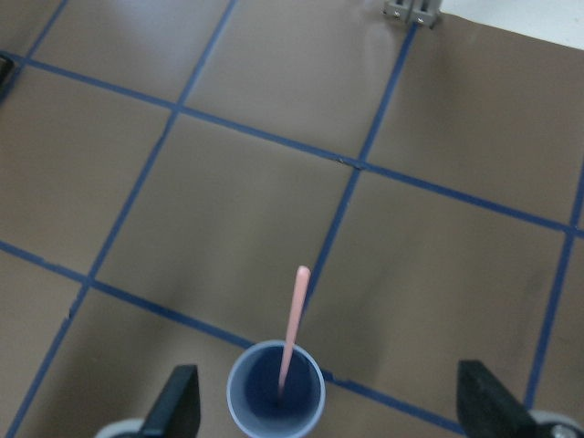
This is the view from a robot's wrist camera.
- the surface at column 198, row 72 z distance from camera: 21.7 in.
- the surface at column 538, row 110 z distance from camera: 19.6 in.
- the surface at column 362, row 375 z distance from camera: 17.1 in.
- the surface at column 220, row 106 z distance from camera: 21.1 in.
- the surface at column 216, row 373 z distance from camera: 17.6 in.
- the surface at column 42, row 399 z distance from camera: 17.9 in.
